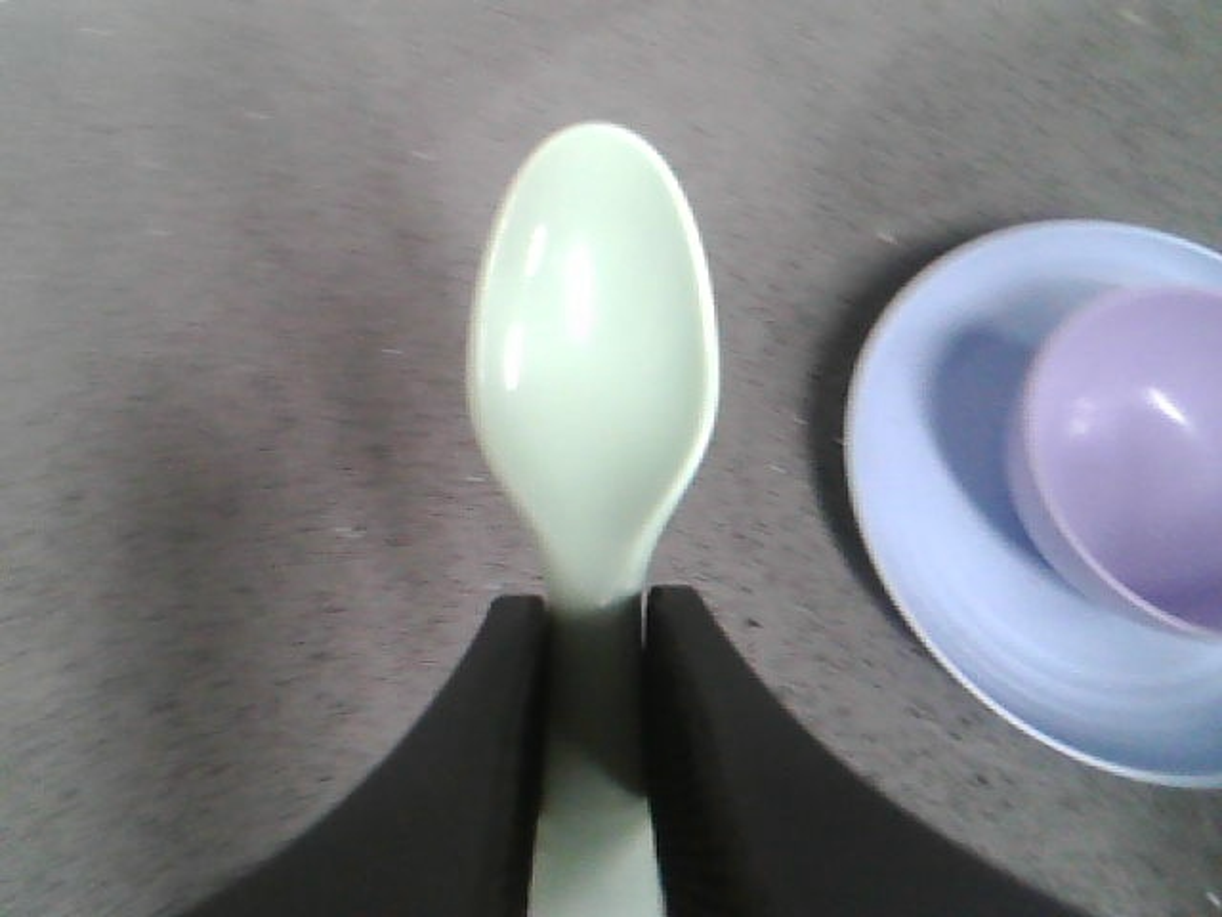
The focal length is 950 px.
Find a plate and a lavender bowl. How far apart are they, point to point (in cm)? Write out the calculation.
Plate: at (1117, 692), depth ≈ 34.3 cm
Lavender bowl: at (1117, 419), depth ≈ 37.9 cm
Gap across the image ≈ 10.0 cm
Depth gap = 37.9 - 34.3 = 3.6 cm
Straight-line distance = √(gap across the image² + depth gap²) = √(10.0² + 3.6²) = 10.6 cm
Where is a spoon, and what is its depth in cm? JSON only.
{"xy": [592, 348], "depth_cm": 15.1}
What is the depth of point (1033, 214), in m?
0.428
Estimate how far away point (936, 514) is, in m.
0.363
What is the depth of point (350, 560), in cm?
35.7
